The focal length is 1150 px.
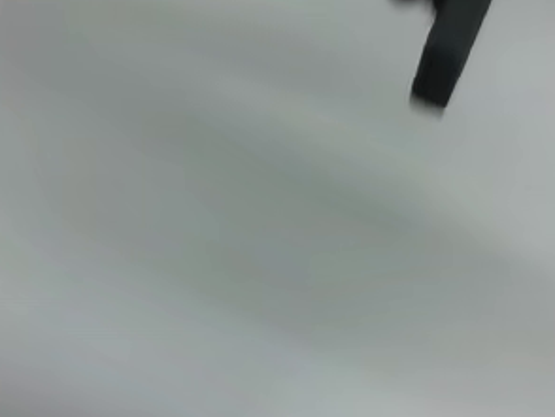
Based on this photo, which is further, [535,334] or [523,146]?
[523,146]

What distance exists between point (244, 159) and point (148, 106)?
0.04 m

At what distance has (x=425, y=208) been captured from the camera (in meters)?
0.45

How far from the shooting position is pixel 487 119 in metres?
0.50

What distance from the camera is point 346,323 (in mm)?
398

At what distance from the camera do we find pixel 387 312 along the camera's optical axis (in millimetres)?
407

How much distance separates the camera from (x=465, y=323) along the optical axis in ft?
1.36

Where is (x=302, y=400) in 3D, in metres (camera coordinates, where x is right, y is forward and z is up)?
(0.008, 0.370, -0.062)

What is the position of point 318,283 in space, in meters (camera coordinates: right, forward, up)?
(0.014, 0.406, -0.027)

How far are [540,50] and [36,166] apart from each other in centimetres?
25.8

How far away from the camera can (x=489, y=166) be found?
47.8 centimetres

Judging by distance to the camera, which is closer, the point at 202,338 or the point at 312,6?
the point at 202,338

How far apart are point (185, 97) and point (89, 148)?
2.08 inches

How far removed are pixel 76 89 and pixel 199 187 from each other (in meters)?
0.06

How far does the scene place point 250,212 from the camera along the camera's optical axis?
42.0 cm

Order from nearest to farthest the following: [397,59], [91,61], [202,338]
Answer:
[202,338]
[91,61]
[397,59]

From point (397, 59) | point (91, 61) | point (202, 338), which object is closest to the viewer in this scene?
point (202, 338)

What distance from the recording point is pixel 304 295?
0.40 metres

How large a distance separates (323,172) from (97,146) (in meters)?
0.09

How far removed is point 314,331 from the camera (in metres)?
0.39

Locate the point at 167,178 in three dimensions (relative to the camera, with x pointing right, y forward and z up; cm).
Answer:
(-4.0, 41.8, 1.1)

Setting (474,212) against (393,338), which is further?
(474,212)
